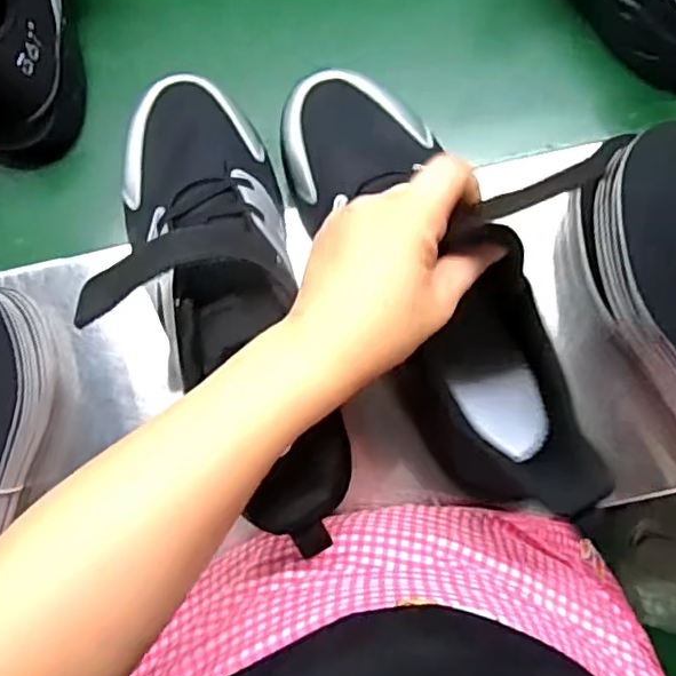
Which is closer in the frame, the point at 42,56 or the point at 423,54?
the point at 42,56

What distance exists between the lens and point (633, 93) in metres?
0.497

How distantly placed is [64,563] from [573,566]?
31.2 cm

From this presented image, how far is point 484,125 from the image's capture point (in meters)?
0.499

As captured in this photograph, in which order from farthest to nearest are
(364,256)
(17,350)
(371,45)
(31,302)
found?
(371,45) → (31,302) → (17,350) → (364,256)

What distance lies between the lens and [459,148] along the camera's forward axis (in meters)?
0.498

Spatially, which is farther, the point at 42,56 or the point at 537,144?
the point at 537,144

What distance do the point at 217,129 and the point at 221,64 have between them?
109 mm

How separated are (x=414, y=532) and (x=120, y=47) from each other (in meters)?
0.391

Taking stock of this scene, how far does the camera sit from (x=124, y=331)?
46.5 cm

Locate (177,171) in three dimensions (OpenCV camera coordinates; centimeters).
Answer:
(-9.7, -10.1, 39.7)

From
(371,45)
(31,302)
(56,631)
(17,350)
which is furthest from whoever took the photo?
(371,45)

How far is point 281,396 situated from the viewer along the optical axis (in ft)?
0.905

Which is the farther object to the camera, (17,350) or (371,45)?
(371,45)

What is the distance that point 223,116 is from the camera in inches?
15.95

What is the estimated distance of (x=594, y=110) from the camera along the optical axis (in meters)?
0.499

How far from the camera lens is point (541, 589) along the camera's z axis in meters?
0.374

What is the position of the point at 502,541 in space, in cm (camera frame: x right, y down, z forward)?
(9.3, 11.6, 40.7)

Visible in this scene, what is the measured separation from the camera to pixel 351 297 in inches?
11.40

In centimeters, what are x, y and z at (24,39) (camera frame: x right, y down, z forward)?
(-20.0, -19.1, 41.2)

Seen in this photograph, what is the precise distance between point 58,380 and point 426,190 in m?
0.297

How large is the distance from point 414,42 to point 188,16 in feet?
0.557

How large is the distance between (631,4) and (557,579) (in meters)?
0.374
